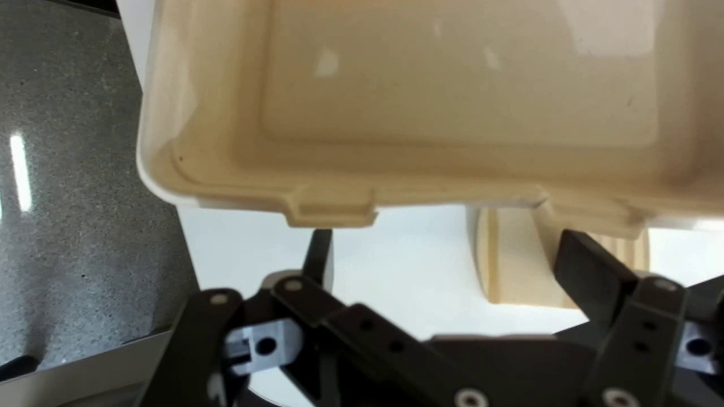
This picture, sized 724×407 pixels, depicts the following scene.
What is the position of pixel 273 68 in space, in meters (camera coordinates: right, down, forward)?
(-0.042, -0.062, 0.189)

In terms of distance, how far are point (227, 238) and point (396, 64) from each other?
10.7cm

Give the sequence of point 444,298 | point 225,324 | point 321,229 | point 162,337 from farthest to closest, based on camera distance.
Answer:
point 162,337
point 444,298
point 321,229
point 225,324

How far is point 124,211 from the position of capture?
974 millimetres

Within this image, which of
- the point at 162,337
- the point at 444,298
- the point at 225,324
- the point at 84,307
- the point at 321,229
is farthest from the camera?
the point at 84,307

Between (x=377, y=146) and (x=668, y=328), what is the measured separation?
0.396ft

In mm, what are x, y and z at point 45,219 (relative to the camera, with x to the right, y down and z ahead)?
(-757, 34, 984)

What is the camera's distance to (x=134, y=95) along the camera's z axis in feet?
3.278

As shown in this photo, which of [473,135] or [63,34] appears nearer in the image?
[473,135]

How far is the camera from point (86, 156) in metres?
0.995

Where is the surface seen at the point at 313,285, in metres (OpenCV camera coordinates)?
(-0.014, 0.022, 0.116)

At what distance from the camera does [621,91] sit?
0.175 meters

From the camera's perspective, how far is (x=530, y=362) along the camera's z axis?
0.089 meters

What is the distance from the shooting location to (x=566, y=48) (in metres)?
0.178

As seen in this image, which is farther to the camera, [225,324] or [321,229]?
[321,229]

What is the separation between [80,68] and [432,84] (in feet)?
3.748

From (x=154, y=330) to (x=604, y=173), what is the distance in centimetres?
100.4

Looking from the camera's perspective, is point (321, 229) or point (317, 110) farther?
point (317, 110)

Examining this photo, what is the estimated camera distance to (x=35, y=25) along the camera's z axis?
103.9 cm

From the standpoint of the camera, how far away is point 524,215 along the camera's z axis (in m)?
0.173

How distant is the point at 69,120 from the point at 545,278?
3.859 ft

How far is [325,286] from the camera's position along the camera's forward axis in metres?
0.130

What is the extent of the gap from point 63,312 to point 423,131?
109.7 cm
